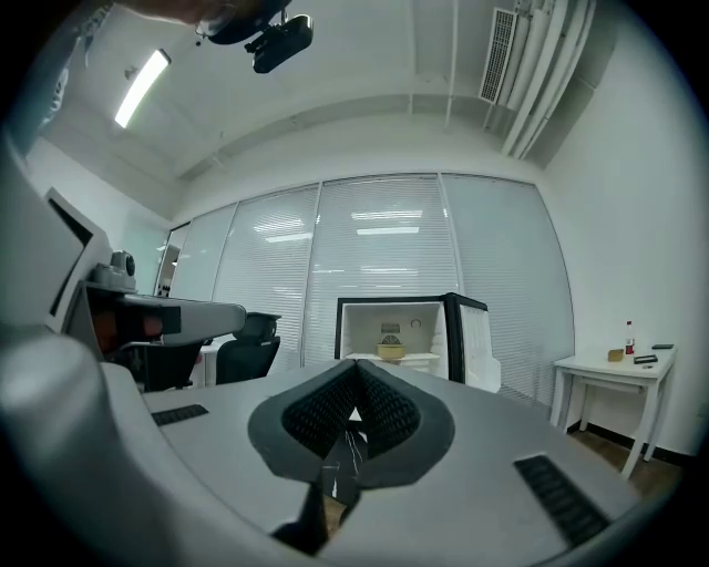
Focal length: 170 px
(1) What's the straight distance from the point at column 286, row 319 over to the point at column 433, row 171?
A. 1.04 m
B. 1.74 m
Solution: B
(2) If I'm looking through this camera, how far away is the point at column 358, row 168?
A. 3.79 m
B. 1.39 m
C. 2.29 m
Solution: B
(3) Is the separation between the point at column 433, row 171 and the camera under 2 m?
A. Yes
B. No
Solution: A
